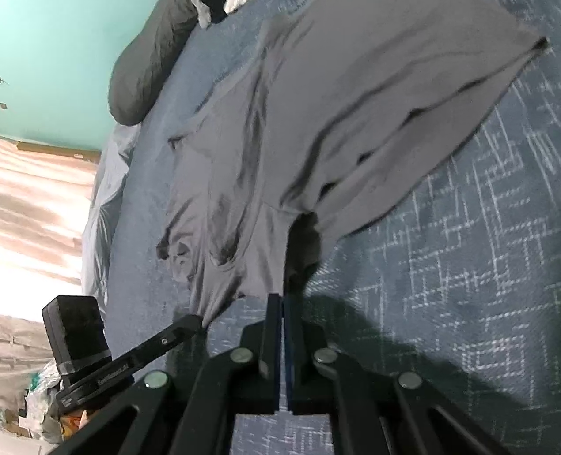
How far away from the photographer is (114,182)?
1137mm

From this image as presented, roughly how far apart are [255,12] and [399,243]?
40.7 cm

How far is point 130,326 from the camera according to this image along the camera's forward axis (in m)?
0.506

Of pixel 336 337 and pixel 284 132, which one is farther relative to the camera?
pixel 284 132

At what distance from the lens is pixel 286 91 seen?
0.185 meters

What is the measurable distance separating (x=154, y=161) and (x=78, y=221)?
1.463 metres

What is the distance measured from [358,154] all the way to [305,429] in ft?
0.475

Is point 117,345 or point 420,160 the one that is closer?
point 420,160

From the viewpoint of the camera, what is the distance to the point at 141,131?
1.072 m

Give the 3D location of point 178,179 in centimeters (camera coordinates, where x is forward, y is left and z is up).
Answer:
(34.8, 13.9, 6.5)

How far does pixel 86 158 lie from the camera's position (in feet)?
5.376

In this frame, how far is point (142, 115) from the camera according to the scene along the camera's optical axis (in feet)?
3.430

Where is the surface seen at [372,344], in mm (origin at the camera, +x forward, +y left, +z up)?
(103, -39, -49)

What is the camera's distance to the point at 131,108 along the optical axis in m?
0.984

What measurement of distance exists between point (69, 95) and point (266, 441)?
187.4 cm

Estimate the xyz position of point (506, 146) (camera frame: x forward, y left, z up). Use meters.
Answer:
(0.074, -0.087, 0.032)

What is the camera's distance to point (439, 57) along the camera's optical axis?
0.310 feet

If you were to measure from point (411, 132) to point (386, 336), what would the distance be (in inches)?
3.55

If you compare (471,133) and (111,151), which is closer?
(471,133)

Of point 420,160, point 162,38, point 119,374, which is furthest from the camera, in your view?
point 162,38

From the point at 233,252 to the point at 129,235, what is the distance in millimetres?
606

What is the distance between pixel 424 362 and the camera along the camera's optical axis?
0.267ft

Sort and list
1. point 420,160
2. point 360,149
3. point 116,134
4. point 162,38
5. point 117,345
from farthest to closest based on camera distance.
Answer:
point 116,134 > point 162,38 > point 117,345 > point 360,149 > point 420,160
